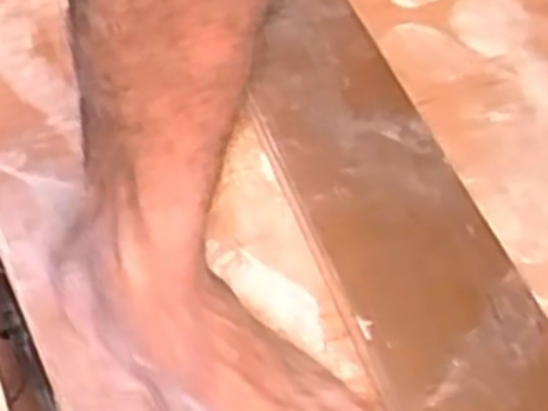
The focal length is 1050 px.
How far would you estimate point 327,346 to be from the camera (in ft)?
1.900

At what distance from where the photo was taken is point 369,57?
0.716 m

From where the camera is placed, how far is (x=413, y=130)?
657 mm

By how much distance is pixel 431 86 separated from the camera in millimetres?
719

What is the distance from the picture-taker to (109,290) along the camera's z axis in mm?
507

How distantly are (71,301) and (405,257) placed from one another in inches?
7.50

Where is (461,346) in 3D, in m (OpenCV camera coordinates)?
(0.098, 0.074, 0.560)

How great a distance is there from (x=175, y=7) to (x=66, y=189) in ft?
0.951

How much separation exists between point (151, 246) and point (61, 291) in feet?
0.375

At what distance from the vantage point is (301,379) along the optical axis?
527 mm

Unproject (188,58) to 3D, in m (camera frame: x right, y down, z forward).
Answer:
(-0.033, -0.056, 0.393)

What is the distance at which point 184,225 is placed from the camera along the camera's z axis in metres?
0.474

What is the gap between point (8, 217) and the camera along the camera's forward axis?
622mm

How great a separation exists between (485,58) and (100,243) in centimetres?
36.8

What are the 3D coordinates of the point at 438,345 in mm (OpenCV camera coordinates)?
(86, 73, 561)

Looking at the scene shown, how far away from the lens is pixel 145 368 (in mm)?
510
